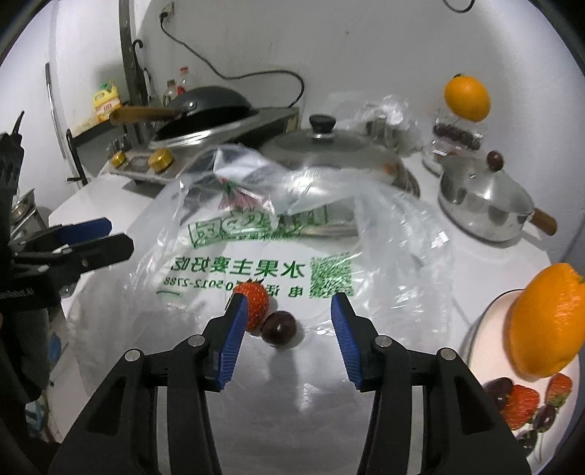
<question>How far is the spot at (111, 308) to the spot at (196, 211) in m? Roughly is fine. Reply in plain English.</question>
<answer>The direct distance between the spot at (111, 308) and the spot at (196, 211) works out to 0.16 meters.</answer>
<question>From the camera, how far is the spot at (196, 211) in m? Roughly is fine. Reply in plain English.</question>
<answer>Looking through the camera, the spot at (196, 211) is about 0.27 meters away.</answer>
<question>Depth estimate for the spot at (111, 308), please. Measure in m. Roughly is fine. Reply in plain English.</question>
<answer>The distance between the lens and the spot at (111, 308) is 0.19 meters.</answer>
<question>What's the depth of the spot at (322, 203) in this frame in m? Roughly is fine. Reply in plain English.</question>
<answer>Measured from the camera, the spot at (322, 203) is 0.18 meters away.</answer>
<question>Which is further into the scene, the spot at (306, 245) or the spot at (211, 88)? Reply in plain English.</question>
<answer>Of the spot at (306, 245) and the spot at (211, 88), the one sitting further away is the spot at (211, 88).</answer>
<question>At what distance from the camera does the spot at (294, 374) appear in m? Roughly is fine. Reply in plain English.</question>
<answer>The distance between the lens and the spot at (294, 374) is 0.14 meters.</answer>
